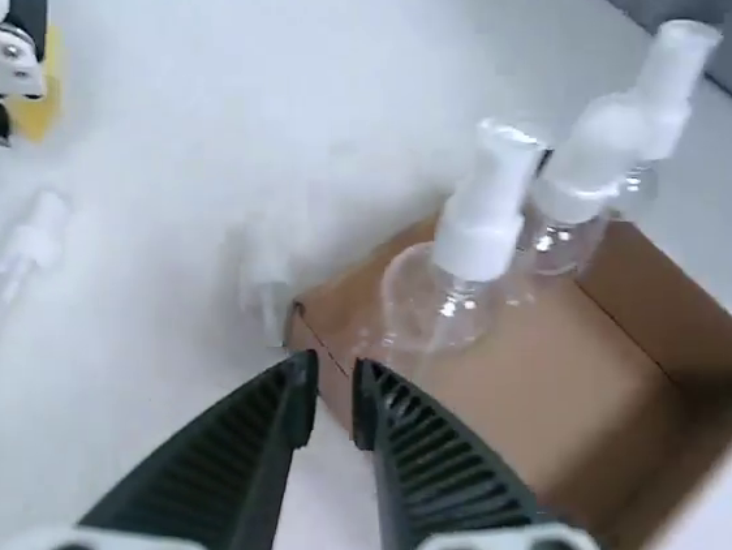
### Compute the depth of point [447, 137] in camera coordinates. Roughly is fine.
0.35 metres or so.

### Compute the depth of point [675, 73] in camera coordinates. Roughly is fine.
0.19 metres or so.

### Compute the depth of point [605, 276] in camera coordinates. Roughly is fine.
0.30 metres or so.

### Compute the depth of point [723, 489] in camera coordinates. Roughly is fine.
0.29 metres or so.

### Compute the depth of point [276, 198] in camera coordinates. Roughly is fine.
0.31 metres or so.

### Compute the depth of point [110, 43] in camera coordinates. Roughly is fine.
0.34 metres or so.

